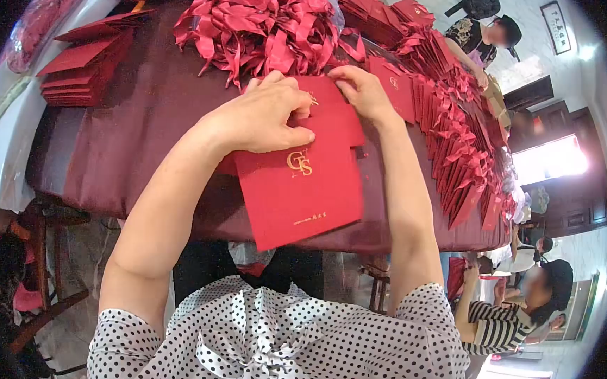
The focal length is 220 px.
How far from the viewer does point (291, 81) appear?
0.730ft

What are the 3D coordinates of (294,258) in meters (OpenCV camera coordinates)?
(-0.044, 0.351, 1.058)

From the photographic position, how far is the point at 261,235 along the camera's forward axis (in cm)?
23.5

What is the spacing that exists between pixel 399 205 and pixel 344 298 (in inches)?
43.70

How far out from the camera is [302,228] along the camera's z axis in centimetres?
25.0

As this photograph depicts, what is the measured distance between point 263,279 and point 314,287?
11.57 inches

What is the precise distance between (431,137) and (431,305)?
0.41m

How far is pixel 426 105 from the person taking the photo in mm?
467

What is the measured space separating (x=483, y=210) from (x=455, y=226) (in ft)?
0.84

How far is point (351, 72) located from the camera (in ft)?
1.01

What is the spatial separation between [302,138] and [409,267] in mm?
215

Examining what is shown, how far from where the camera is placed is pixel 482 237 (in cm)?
56.8

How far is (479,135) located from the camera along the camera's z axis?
0.51m

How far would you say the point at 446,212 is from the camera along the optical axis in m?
0.46

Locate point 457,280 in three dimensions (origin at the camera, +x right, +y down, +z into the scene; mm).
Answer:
(688, 402, 717)

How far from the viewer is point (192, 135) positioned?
15.9cm

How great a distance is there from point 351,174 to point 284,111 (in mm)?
144

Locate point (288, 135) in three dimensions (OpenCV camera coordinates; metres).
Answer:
(-0.014, -0.051, 0.201)
